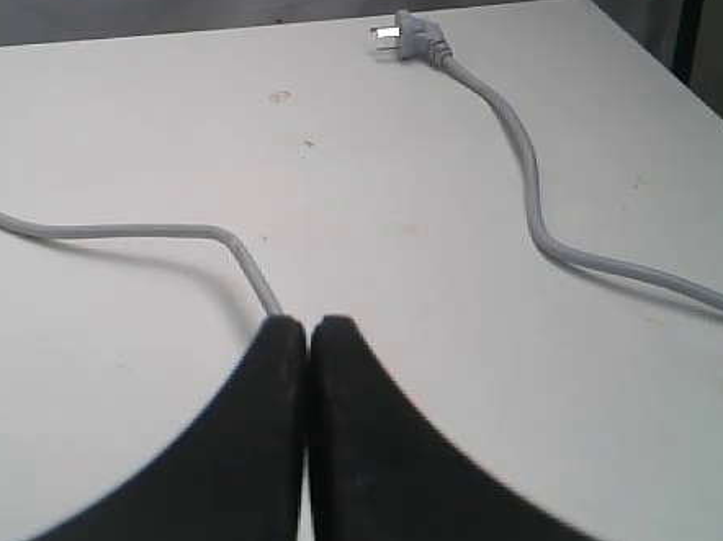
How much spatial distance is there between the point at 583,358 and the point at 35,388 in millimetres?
241

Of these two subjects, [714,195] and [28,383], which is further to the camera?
[714,195]

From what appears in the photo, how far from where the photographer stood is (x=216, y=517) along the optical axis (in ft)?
0.217

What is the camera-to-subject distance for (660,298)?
40.2 centimetres

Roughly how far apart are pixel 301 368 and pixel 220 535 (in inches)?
1.53

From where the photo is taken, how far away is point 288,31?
644 mm

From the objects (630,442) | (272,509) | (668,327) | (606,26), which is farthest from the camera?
(606,26)

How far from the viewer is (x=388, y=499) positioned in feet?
0.235

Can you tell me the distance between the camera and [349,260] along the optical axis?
422 millimetres

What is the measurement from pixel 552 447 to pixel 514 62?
342 mm

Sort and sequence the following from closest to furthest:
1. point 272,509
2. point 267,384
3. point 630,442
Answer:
1. point 272,509
2. point 267,384
3. point 630,442

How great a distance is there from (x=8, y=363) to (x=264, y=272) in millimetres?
128

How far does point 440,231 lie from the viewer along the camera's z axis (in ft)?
1.448

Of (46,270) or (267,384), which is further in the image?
(46,270)

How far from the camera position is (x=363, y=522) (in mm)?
67

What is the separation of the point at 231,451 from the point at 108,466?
266 millimetres

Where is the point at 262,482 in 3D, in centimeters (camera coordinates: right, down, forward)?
(-0.9, 1.9, 7.3)

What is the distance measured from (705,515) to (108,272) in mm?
286

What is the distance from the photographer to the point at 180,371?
0.362 meters

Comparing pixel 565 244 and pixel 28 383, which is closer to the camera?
pixel 28 383

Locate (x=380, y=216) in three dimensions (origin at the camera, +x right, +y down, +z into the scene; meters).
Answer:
(0.010, -0.030, 0.450)

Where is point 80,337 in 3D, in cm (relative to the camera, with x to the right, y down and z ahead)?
(-13.2, 3.2, 37.6)

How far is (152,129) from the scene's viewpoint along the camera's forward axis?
1.712ft
